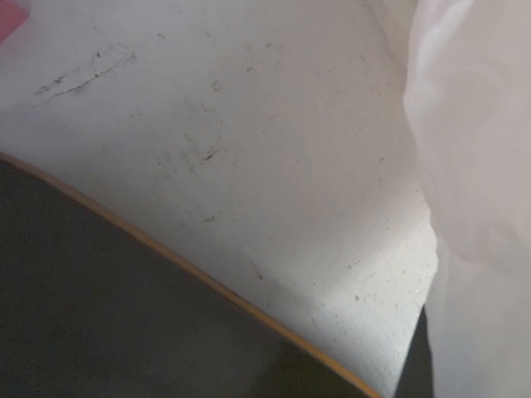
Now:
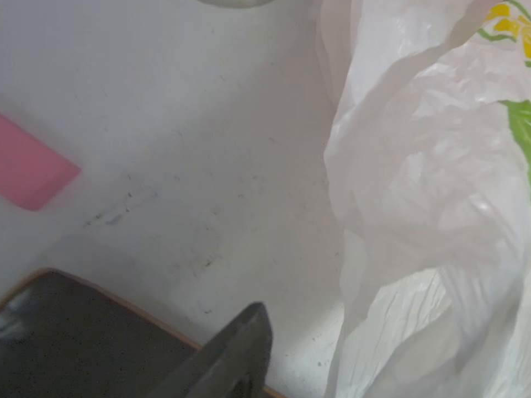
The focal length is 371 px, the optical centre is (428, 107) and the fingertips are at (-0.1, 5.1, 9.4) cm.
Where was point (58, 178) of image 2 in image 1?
out of view
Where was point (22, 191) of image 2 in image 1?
out of view
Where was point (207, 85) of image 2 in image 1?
out of view
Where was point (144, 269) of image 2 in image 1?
[123, 157]
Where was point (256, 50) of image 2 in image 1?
out of view
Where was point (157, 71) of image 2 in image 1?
out of view
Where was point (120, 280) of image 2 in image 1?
[88, 170]
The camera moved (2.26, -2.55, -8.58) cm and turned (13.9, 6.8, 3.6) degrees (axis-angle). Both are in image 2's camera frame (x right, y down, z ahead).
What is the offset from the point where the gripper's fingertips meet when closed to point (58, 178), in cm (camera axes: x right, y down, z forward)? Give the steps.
Match in image 1: out of view, so can't triangulate
Estimated depth ≈ 21.3 cm
Right of the camera ≈ -21.5 cm
Down from the camera ≈ 3.8 cm
From the fingertips = (right, down, depth) - fingertips = (-21.5, 3.8, 21.3) - (-0.1, 5.1, 9.4) = (-21.4, -1.3, 11.9) cm
Between the fingers? no
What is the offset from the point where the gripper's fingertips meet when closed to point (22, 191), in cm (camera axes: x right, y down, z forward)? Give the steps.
Match in image 1: out of view, so can't triangulate
Estimated depth ≈ 20.1 cm
Right of the camera ≈ -22.2 cm
Down from the camera ≈ 4.2 cm
From the fingertips = (right, down, depth) - fingertips = (-22.2, 4.2, 20.1) - (-0.1, 5.1, 9.4) = (-22.1, -0.9, 10.7) cm
Between the fingers? no
